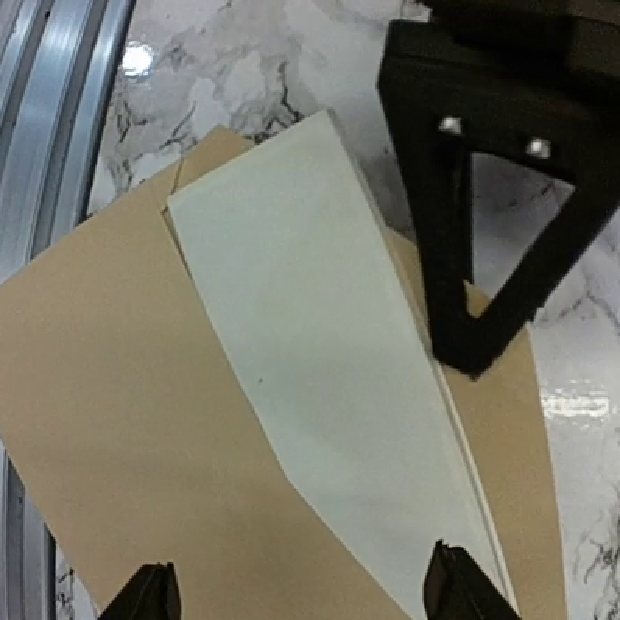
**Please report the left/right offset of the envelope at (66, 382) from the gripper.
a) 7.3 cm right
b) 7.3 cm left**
b

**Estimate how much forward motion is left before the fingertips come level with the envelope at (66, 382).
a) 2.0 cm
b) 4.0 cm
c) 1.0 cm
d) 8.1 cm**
d

